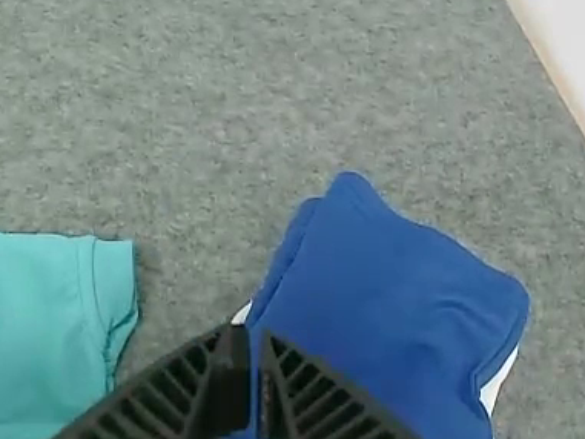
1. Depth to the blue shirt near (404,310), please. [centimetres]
It's about 39.6 cm away.
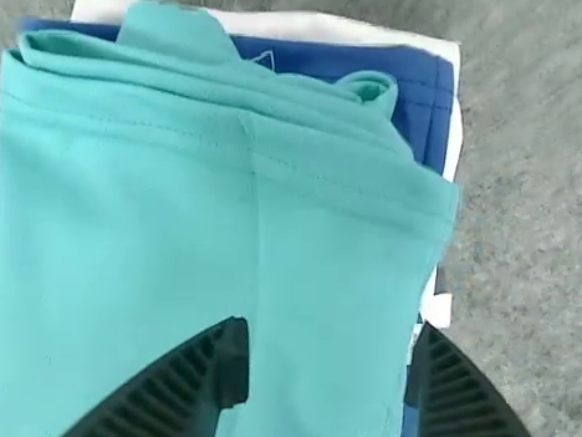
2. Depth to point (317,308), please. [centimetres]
It's about 16.9 cm away.
